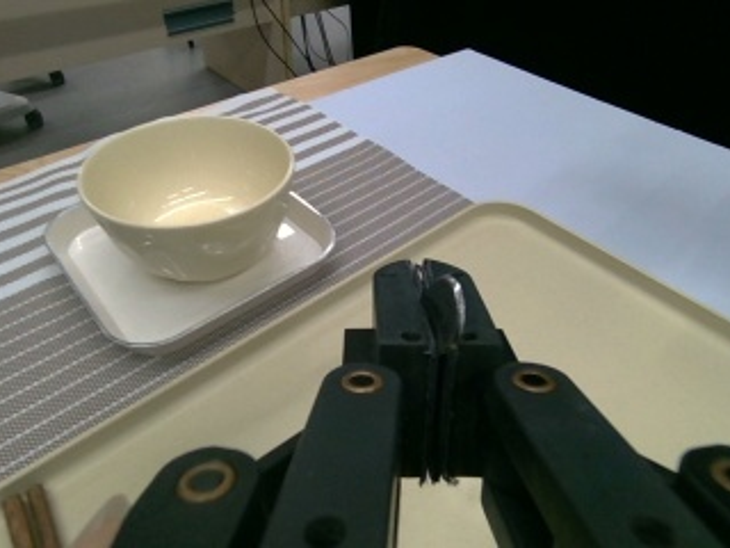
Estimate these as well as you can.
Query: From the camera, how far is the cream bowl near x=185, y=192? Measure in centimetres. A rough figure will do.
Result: Somewhere near 33 centimetres.
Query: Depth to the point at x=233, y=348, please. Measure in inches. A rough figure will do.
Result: Around 10 inches.
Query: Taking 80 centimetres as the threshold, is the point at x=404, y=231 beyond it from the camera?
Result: No
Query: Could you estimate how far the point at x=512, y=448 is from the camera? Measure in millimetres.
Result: Maybe 66 millimetres.
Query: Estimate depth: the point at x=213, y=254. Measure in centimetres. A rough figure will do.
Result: 27 centimetres or so.
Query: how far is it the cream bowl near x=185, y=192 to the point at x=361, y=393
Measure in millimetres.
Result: approx 300 millimetres
